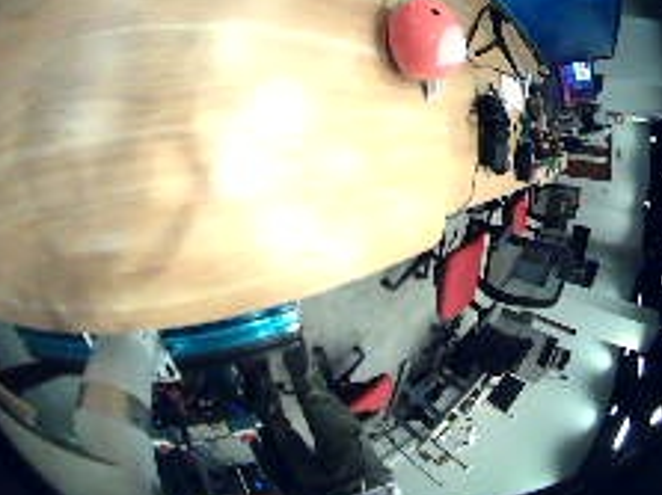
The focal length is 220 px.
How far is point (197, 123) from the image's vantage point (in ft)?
0.532

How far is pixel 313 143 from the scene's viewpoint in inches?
8.87

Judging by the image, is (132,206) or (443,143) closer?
(132,206)

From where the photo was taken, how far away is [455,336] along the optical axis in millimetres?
2336

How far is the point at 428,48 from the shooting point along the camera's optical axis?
0.172 meters

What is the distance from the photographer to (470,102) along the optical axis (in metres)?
0.412

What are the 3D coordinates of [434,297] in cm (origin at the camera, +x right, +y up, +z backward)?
(95.8, -51.2, -204.5)

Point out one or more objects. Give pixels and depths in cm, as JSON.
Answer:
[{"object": "blue strip", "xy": [230, 330], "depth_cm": 33.1}, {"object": "light wooden table", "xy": [185, 117], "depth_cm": 15.5}, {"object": "red rounded toy", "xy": [428, 37], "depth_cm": 16.2}]

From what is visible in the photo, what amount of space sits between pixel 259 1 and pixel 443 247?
4.642 ft

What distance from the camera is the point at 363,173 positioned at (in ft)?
0.896

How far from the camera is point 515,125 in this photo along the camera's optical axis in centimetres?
59.7

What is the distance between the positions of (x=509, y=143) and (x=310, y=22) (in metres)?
0.622

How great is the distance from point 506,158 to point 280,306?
66.7cm

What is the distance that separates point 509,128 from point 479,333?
7.590 ft

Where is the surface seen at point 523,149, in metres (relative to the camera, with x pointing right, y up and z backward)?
(0.744, 0.306, -0.622)

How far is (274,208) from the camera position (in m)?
0.234

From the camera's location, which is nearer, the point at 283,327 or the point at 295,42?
the point at 295,42

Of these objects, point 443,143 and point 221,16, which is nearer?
point 221,16
